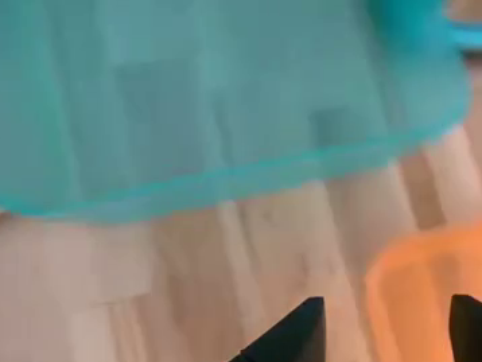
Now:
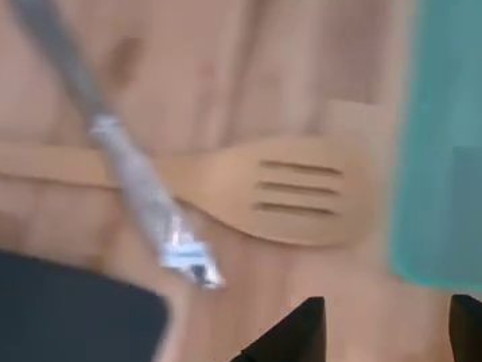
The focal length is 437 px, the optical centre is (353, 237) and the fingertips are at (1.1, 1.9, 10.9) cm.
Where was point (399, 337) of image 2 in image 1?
[120, 283]
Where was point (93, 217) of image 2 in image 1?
out of view
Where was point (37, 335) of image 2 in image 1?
out of view
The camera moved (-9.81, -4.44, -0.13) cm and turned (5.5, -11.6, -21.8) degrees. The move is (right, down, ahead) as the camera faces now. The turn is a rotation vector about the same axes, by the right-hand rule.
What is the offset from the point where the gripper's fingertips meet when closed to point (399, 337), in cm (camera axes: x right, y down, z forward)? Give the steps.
Match in image 1: (120, 283)
Lens distortion: small
Without the rotation = (120, 283) rotated by (-5.5, 11.6, 21.8) degrees = (213, 252)
Parallax in x = 213 − 399 = -186 px
Pixels from centre = 213 − 353 = -140 px
Depth = (focal length × move right − pixels from centre × move ahead) ÷ parallax = (437 × (-9.81) − (-140) × (-0.13)) ÷ (-186) = (-4286.97 − 18.2) ÷ (-186) = -4305.17 ÷ (-186) = 23.1 cm
Right of the camera = (x − centre x) × depth ÷ focal length = (399 − 353) × 23.1 ÷ 437 = 2.4 cm
Down from the camera = (y − centre y) × depth ÷ focal length = (337 − 237) × 23.1 ÷ 437 = 5.3 cm
From the fingertips = (right, down, depth) − fingertips = (2.4, 5.3, 23.1) − (1.1, 1.9, 10.9) = (1.3, 3.4, 12.2) cm
Between the fingers? no
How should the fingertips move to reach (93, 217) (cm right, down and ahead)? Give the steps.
Match in image 1: out of view, so can't triangulate
Estimated depth ≈ 23.6 cm
Right of the camera ≈ -14.2 cm
Down from the camera ≈ -1.1 cm
From the fingertips = (right, down, depth) − fingertips = (-14.2, -1.1, 23.6) − (1.1, 1.9, 10.9) = (-15.3, -3.0, 12.7) cm
Between the fingers? no
